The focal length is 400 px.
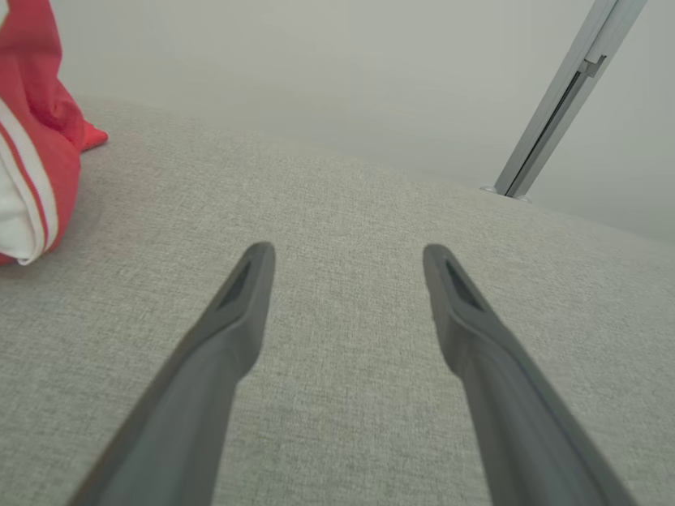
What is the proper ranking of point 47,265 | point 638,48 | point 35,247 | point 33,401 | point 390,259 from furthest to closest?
1. point 638,48
2. point 390,259
3. point 47,265
4. point 35,247
5. point 33,401

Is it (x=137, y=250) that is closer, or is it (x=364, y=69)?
(x=137, y=250)

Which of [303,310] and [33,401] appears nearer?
[33,401]

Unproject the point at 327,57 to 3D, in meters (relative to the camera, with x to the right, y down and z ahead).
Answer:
(-0.016, -0.311, 0.615)

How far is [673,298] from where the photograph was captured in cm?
31.3

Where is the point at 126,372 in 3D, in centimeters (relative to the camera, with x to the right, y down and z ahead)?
(-9.1, 5.2, 18.0)

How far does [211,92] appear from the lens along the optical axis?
676mm

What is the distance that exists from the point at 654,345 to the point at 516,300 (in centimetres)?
10.4

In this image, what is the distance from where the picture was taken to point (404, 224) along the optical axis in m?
0.318

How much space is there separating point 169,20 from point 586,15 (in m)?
0.638

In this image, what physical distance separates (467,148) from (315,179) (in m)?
0.434

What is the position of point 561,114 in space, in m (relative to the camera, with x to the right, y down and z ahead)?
(0.380, -0.234, 0.632)

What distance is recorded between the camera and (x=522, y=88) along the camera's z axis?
607 mm

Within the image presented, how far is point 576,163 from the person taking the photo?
2.219 feet

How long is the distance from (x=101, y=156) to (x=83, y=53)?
51.8 cm

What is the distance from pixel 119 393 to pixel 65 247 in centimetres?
10.0

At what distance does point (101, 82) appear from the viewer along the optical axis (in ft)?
2.275

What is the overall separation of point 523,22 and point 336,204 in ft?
1.551

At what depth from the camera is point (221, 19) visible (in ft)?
1.969

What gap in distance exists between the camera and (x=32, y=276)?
0.206 m

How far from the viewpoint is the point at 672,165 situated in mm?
646

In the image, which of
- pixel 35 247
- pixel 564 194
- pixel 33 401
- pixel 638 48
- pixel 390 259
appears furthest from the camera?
pixel 564 194

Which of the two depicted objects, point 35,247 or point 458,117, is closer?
point 35,247
